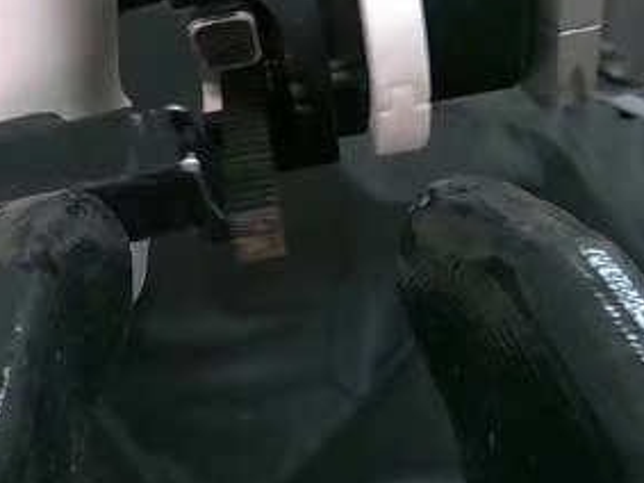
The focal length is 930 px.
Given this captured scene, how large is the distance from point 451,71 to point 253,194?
4.9cm

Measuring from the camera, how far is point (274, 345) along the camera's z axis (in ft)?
0.697

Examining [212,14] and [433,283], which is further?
[212,14]

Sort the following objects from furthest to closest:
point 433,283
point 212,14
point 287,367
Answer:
1. point 287,367
2. point 212,14
3. point 433,283

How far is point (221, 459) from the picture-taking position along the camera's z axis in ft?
0.610

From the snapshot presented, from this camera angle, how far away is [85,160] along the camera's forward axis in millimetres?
144

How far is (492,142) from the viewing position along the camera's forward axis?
1.054 ft

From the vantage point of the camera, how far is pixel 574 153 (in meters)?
0.325

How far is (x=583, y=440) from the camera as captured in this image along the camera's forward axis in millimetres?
69

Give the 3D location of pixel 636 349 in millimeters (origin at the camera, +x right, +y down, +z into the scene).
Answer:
(21, 7, 68)

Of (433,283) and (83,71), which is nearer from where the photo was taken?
(433,283)

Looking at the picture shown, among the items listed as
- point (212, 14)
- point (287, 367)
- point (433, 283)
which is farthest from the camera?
point (287, 367)

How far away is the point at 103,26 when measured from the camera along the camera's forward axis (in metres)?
0.174

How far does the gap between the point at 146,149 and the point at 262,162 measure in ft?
0.066

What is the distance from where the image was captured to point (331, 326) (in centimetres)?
22.1

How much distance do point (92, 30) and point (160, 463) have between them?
3.33 inches

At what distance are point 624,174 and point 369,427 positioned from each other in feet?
0.530

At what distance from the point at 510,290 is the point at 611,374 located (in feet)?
0.038

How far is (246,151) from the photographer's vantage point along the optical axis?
15.5 centimetres

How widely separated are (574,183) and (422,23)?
0.168 m

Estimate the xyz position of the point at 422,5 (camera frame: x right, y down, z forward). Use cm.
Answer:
(1.7, -4.0, 15.8)

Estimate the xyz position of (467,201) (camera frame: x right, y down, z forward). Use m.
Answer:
(0.014, -0.004, 0.092)
